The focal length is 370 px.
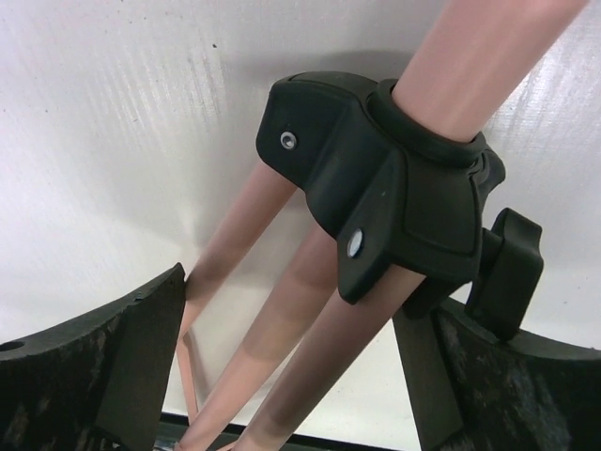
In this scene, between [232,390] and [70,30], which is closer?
[70,30]

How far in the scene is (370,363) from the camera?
203 mm

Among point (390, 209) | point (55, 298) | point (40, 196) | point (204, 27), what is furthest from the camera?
point (55, 298)

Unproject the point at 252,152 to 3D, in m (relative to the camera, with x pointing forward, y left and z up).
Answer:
(0.123, 0.017, 0.025)

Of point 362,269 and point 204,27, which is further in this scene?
point 204,27

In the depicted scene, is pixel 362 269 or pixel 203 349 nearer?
pixel 362 269

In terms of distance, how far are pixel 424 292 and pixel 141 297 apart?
0.265 feet

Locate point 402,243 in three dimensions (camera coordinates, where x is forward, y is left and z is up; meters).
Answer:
(0.066, -0.018, -0.003)

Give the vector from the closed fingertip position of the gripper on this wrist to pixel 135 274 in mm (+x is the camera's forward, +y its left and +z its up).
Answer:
(32, 76, -4)

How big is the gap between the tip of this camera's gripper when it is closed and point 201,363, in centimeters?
12.2

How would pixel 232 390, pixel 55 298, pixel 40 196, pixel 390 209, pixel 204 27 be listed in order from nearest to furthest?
pixel 390 209
pixel 204 27
pixel 232 390
pixel 40 196
pixel 55 298

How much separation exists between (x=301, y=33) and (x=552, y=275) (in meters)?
0.126

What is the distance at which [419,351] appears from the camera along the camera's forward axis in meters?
0.112

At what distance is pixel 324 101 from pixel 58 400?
8.1 cm

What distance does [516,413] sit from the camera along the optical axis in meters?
0.063

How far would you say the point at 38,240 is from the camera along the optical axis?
174mm

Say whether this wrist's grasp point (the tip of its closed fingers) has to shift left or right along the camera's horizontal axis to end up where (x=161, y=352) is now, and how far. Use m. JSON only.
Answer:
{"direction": "left", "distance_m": 0.041}

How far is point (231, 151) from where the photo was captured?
0.124 metres

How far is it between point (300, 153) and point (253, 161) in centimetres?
4.1

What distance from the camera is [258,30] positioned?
3.83 inches

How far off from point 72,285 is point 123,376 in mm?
127

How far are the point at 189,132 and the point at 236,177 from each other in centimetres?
2.2

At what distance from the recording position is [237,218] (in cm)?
12.1

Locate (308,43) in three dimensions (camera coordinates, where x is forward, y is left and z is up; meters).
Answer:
(0.098, -0.001, 0.049)

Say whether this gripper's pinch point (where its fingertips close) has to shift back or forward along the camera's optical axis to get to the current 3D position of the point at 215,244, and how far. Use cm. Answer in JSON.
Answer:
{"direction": "back", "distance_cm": 1.9}

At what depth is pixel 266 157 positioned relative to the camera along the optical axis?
96 millimetres

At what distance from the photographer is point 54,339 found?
0.259 feet
